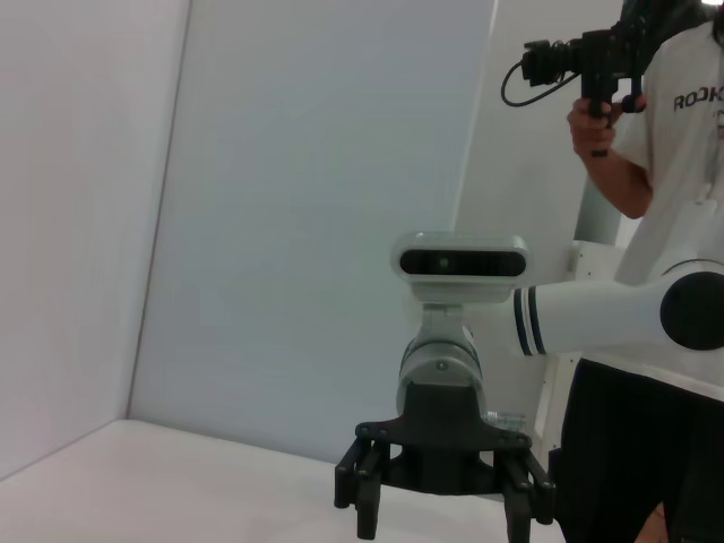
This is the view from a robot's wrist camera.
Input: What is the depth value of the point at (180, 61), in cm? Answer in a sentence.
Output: The point at (180, 61) sits 83.6 centimetres from the camera.
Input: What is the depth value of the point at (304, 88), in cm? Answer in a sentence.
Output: The point at (304, 88) sits 82.7 centimetres from the camera.
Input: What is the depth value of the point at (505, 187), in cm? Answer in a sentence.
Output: The point at (505, 187) sits 167.3 centimetres from the camera.
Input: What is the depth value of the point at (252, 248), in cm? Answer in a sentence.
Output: The point at (252, 248) sits 84.1 centimetres from the camera.
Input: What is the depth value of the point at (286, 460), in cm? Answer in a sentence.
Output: The point at (286, 460) sits 84.0 centimetres from the camera.
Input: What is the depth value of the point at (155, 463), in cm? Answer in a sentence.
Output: The point at (155, 463) sits 76.7 centimetres from the camera.
